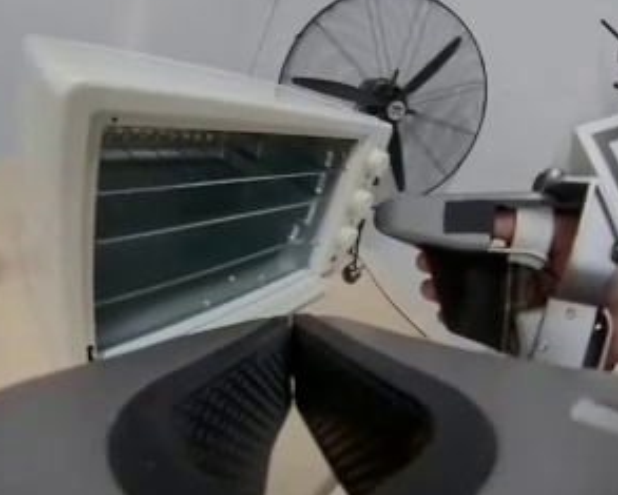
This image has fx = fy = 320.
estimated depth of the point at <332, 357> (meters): 0.10
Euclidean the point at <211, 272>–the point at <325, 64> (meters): 0.80
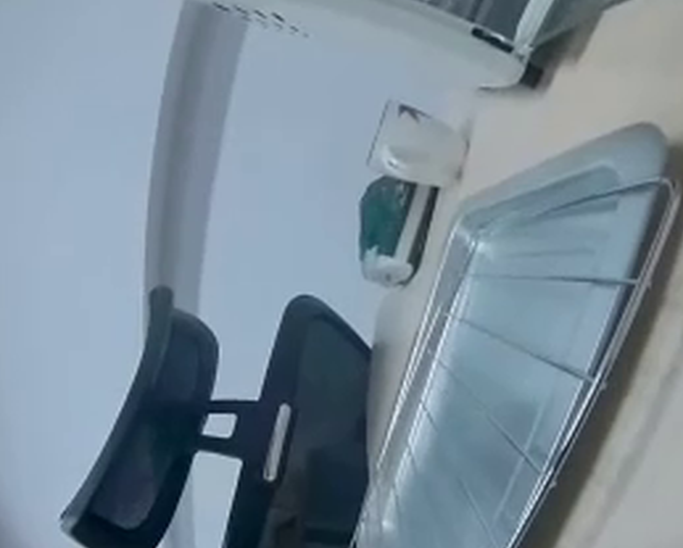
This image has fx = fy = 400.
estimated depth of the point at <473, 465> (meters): 0.19
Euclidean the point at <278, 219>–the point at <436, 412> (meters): 1.23
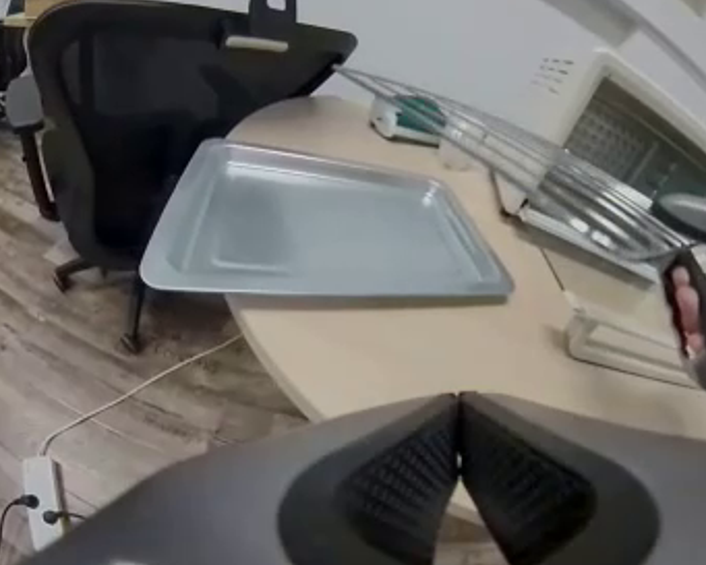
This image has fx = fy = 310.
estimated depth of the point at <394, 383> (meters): 0.20
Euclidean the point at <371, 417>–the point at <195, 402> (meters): 0.94
